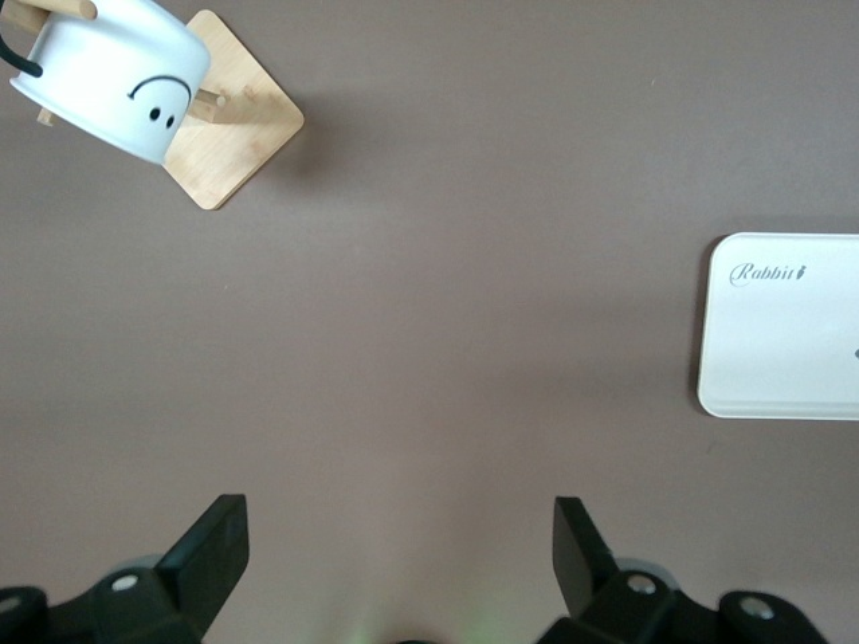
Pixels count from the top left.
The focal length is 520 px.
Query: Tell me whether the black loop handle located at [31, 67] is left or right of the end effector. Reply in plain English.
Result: The side of the gripper that the black loop handle located at [31, 67] is on is the left.
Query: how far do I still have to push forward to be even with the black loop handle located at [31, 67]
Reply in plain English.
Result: Depth-wise, along the approach, the black loop handle located at [31, 67] lies in front of the fingers by 0.155 m.
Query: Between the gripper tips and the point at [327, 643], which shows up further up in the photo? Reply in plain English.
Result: In the photo, the gripper tips appear further up.
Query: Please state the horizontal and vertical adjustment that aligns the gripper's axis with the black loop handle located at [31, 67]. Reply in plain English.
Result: In the gripper's own frame, pointing the fingers straight at the black loop handle located at [31, 67] calls for a shift of 0.225 m left and 0.201 m up.
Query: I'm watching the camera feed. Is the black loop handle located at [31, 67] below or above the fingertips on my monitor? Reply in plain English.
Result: The black loop handle located at [31, 67] appears above the fingertips in the photo.
